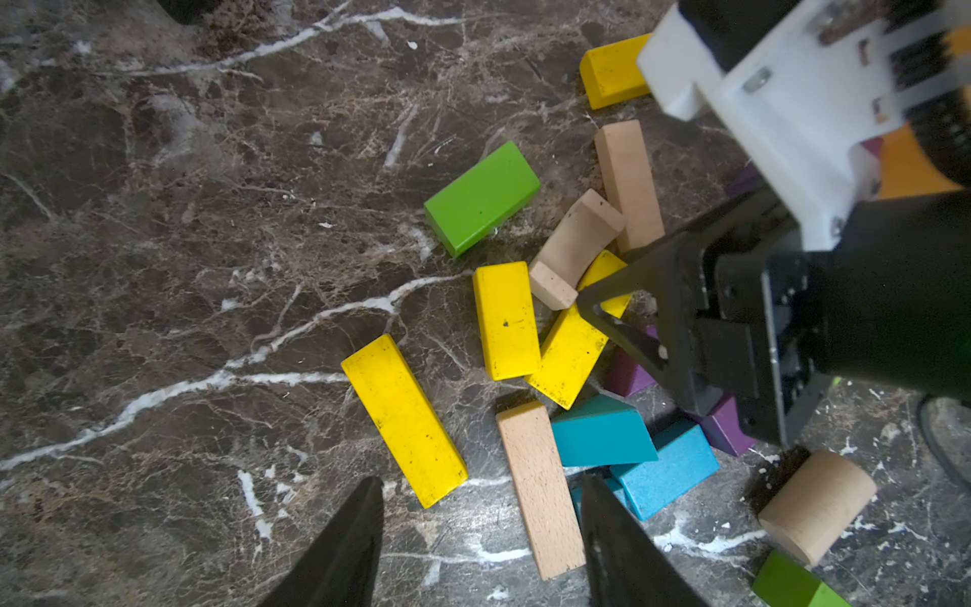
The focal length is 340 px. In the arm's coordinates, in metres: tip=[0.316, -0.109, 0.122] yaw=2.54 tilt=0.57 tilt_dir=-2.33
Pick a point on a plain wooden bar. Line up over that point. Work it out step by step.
Plain wooden bar: pixel (540, 489)
Going straight down, the gripper lands at: (462, 408)
Error right in the picture ≈ 0.044 m
Error up in the picture ≈ -0.041 m
Picture right, in the arm's axes = (cos(yaw), sin(yaw)) = (cos(2.54), sin(2.54)) = (-0.824, 0.566)
Picture up, in the arm's axes = (-sin(yaw), cos(yaw)) = (-0.566, -0.824)
Move = error right × picture right + error up × picture up = 0.044 × (-0.824, 0.566) + (-0.041) × (-0.566, -0.824) = (-0.013, 0.059) m
Target = tip + move = (0.316, -0.109) + (-0.013, 0.059) = (0.303, -0.050) m
Distance to move = √((-0.013)² + 0.059²) = 0.060 m
Lined up before moving (within 0.02 m)? 0.060 ≥ 0.02, so no
